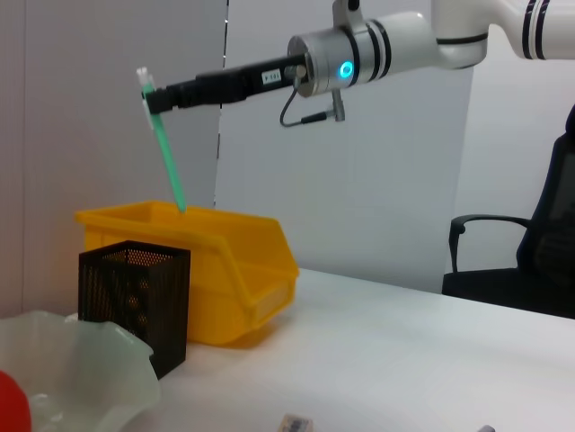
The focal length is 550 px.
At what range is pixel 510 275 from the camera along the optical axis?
6.983 ft

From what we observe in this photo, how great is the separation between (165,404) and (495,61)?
2343mm

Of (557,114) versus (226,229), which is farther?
(557,114)

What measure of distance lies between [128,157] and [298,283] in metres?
0.303

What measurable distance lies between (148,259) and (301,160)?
17.12 inches

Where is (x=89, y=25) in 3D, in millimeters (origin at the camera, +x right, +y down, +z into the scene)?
(-222, -223, 641)

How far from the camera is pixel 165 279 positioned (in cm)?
47.5

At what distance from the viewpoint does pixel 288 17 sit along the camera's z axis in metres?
0.883

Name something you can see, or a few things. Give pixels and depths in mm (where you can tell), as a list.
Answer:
- bin [233,261]: 533 mm
- long green stick [167,153]
- office chair [531,253]: 2182 mm
- pen holder [135,288]: 458 mm
- fruit plate [80,359]: 445 mm

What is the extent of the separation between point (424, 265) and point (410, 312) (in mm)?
173

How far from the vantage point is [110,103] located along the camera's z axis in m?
0.689

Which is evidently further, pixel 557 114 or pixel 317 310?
pixel 557 114

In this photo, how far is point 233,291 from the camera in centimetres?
53.9

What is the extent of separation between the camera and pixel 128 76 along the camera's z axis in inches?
28.03

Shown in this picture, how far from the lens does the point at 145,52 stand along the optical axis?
0.736 m

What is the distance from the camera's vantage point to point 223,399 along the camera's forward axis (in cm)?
46.5

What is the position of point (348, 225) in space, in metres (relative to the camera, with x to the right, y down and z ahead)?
(0.111, 0.012, 0.904)

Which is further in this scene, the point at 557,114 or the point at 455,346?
the point at 557,114
